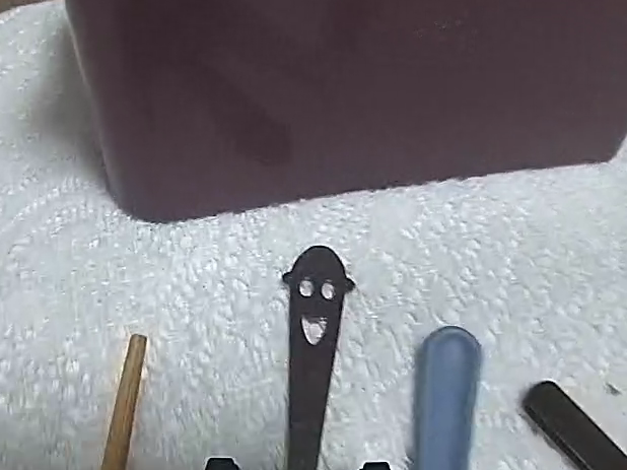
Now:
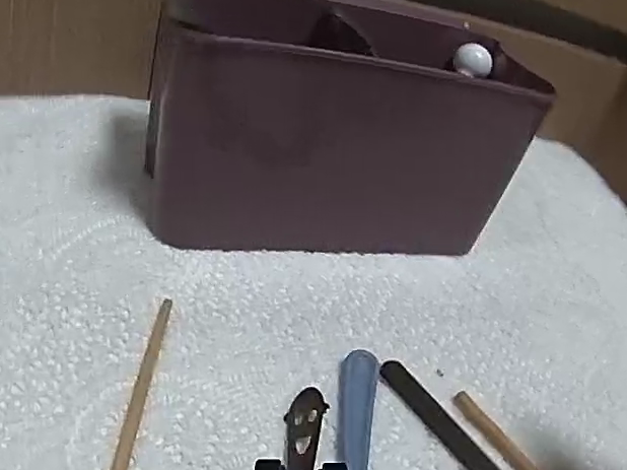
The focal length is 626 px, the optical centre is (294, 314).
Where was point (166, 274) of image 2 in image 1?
[141, 277]
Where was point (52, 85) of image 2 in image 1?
out of view
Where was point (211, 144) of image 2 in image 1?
[161, 46]
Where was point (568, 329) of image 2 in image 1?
out of view
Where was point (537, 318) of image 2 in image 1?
out of view
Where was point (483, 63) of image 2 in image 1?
out of view
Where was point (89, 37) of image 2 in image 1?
out of view
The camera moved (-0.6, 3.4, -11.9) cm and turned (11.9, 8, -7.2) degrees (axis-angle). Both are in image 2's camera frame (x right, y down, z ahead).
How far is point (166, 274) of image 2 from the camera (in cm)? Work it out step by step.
Match in image 1: (141, 277)
Lens distortion: small
Corrected for the turn = (141, 277) rotated by (-11.9, -8, 7.2) degrees = (41, 383)
Shift in x = 41 - 166 = -125 px
Pixels from centre = 41 - 294 = -253 px
Depth = (focal length × move right - pixels from centre × move ahead) / shift = (626 × (-0.6) - (-253) × (-11.9)) / (-125) = (-375.6 - 3010.7) / (-125) = -3386.3 / (-125) = 27.1 cm
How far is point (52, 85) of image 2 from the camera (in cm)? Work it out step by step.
Match in image 1: out of view, so can't triangulate
Depth ≈ 35.4 cm
